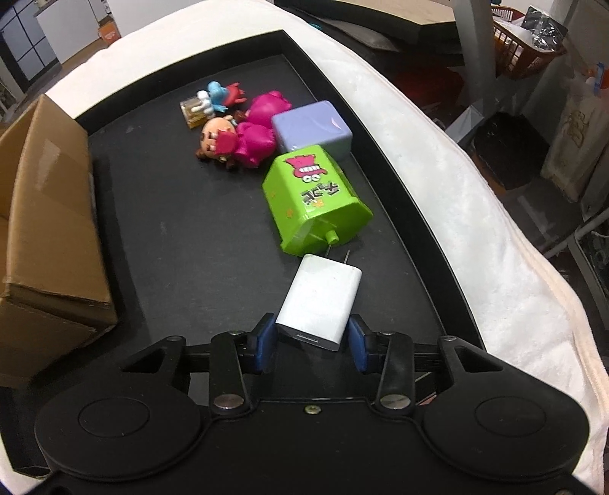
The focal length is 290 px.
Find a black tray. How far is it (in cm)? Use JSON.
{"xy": [197, 265], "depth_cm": 18.2}
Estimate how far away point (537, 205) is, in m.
0.60
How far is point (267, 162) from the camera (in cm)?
20.9
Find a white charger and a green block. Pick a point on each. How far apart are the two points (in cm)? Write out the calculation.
White charger: at (316, 310), depth ≈ 13.0 cm
Green block: at (316, 206), depth ≈ 14.3 cm
Gap in the image plane ≈ 5.0 cm
Depth gap = 14.3 - 13.0 = 1.3 cm
Total distance = sqrt(gap in the image plane^2 + depth gap^2) = sqrt(5.0^2 + 1.3^2) = 5.2 cm
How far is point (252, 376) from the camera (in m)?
0.16
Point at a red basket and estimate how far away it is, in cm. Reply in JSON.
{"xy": [517, 61], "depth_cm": 26.7}
